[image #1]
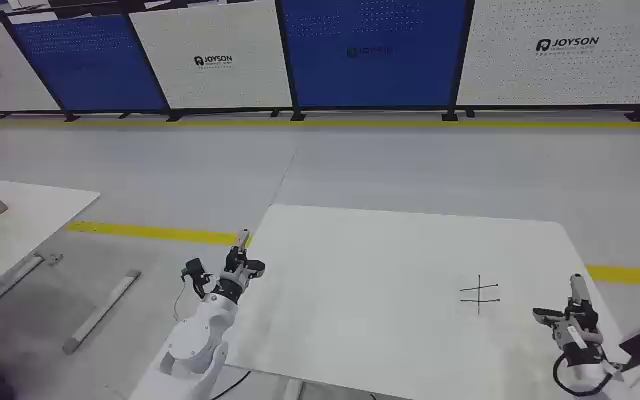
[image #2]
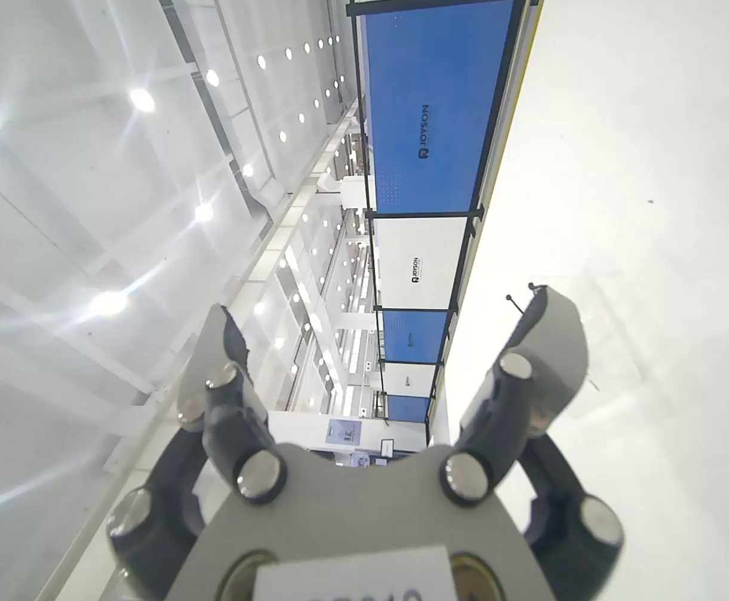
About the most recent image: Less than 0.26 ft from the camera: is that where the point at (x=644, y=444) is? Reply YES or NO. NO
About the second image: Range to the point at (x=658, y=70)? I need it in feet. The depth of the point at (x=658, y=70) is 0.5 ft.
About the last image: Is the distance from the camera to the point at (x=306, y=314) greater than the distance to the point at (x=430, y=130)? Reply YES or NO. YES
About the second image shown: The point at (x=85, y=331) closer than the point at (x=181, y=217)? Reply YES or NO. YES
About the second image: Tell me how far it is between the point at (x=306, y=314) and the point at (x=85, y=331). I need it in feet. A string stretched from the point at (x=306, y=314) to the point at (x=85, y=331) would measure 13.5 ft.
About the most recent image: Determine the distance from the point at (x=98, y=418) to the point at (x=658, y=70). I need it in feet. The actual distance between the point at (x=98, y=418) and the point at (x=658, y=70) is close to 17.3 ft.
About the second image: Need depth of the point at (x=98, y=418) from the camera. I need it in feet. The point at (x=98, y=418) appears at a camera distance of 11.8 ft.
